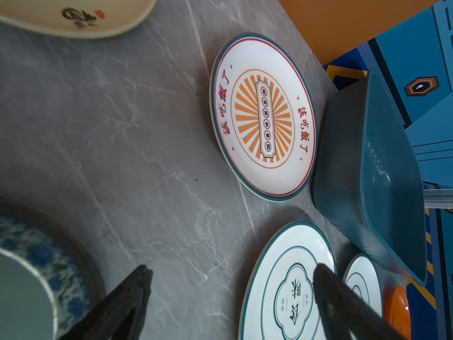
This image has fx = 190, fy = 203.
Query: Aligning with the white ringed plate at column 288, row 282. Lateral correction? Vertical correction?
[1] 0.071 meters left, 0.136 meters up [2] 0.071 meters right, 0.136 meters up [3] 0.071 meters left, 0.136 meters down [4] 0.071 meters right, 0.136 meters down
Result: 4
Query: how much do we shift the wrist sideways to center the fingers on the patterned plate at column 64, row 271
[1] 0.093 meters left [2] 0.093 meters right
Result: 1
Query: how far ahead along the gripper direction is the patterned plate at column 64, row 271
Result: 0.011 meters
Query: The white ringed plate at column 288, row 282: how far in front of the fingers, along the direction the hand points?
[1] 0.040 meters [2] 0.087 meters [3] 0.191 meters
Result: 2
